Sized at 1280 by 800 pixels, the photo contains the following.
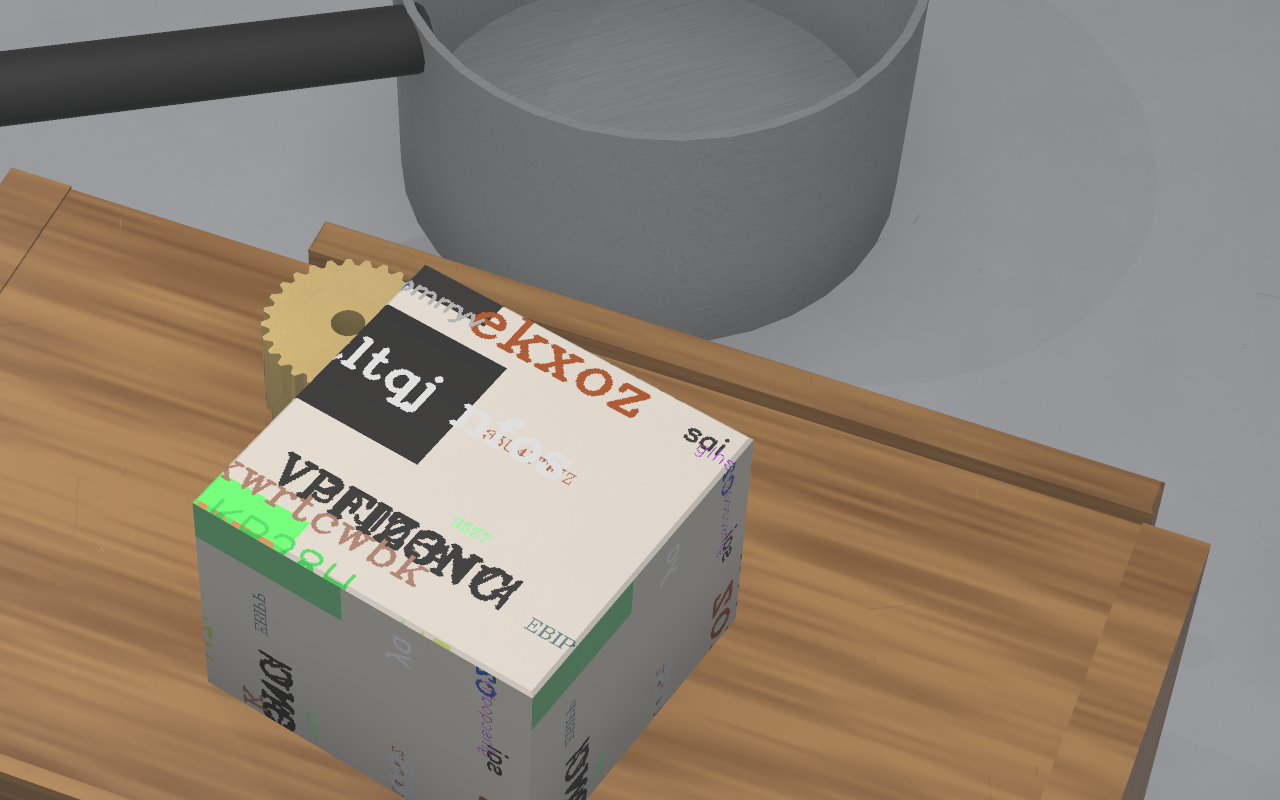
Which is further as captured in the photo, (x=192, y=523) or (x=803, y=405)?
(x=803, y=405)

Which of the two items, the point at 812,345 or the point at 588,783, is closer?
the point at 588,783

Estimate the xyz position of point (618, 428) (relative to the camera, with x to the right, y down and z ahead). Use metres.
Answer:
(-0.004, 0.006, 0.734)

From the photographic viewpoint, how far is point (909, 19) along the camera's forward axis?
1.157m

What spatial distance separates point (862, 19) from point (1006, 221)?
0.084 m

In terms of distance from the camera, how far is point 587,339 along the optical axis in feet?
3.295

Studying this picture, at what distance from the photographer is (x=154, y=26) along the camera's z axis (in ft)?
4.031

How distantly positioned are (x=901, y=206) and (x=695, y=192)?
0.394 ft

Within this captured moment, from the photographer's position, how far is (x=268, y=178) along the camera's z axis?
1.185 metres

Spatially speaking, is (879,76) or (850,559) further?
(879,76)

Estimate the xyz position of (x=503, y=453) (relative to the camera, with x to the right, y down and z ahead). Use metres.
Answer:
(-0.028, 0.011, 0.728)

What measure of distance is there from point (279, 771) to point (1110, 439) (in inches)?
17.39

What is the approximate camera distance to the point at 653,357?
3.280ft

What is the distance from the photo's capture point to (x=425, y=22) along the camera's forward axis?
3.615 feet

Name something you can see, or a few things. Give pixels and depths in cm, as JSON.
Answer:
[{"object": "box", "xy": [471, 554], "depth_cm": 71.1}]

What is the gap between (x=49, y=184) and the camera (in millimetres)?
856

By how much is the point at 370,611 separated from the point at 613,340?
306 millimetres

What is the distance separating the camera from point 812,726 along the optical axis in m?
0.764
